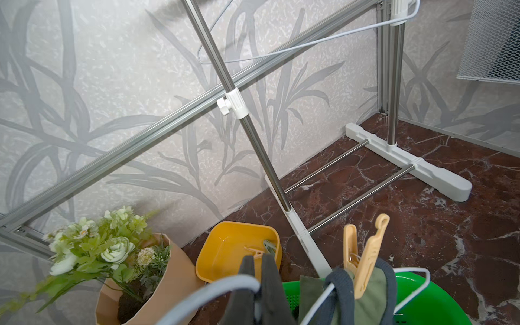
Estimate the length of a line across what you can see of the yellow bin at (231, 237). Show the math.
Real size ≈ 24.9 cm
Opposite edges: (199, 255), (279, 240)
Apparent size = sqrt((279 - 199)^2 + (255 - 240)^2) = 81 px
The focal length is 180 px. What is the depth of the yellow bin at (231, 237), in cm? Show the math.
Depth = focal length * real size / apparent size = 180 * 24.9 / 81 = 55.3 cm
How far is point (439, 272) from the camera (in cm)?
36.5
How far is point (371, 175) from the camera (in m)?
0.57
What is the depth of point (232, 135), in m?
0.60
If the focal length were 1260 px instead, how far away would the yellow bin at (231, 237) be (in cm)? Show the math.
Depth = focal length * real size / apparent size = 1260 * 24.9 / 81 = 387.3 cm
